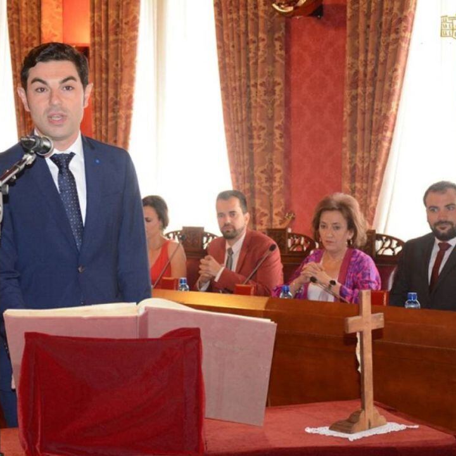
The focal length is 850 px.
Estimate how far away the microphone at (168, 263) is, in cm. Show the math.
Edge pixels: (183, 235), (154, 287)
Real size parallel to the image plane ≈ 36.2 cm
Size in pixels = sqrt((183 - 154)^2 + (287 - 235)^2) = 60 px
Distance from the camera = focal length * real size / size in pixels = 850 * 36.2 / 60 = 512.8 cm
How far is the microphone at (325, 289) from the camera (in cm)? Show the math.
Edge pixels: (307, 296), (343, 298)
Real size parallel to the image plane ≈ 16.2 cm
Size in pixels = sqrt((343 - 307)^2 + (298 - 296)^2) = 36 px
Distance from the camera = focal length * real size / size in pixels = 850 * 16.2 / 36 = 382.5 cm
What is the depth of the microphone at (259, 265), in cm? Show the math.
Edge pixels: (276, 244), (242, 283)
Real size parallel to the image plane ≈ 28.1 cm
Size in pixels = sqrt((276 - 242)^2 + (283 - 244)^2) = 52 px
Distance from the camera = focal length * real size / size in pixels = 850 * 28.1 / 52 = 459.3 cm
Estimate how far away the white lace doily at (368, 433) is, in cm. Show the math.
Edge pixels: (305, 432), (419, 426)
Real size parallel to the image plane ≈ 25.1 cm
Size in pixels = sqrt((419 - 305)^2 + (432 - 426)^2) = 114 px
Distance from the camera = focal length * real size / size in pixels = 850 * 25.1 / 114 = 187.1 cm
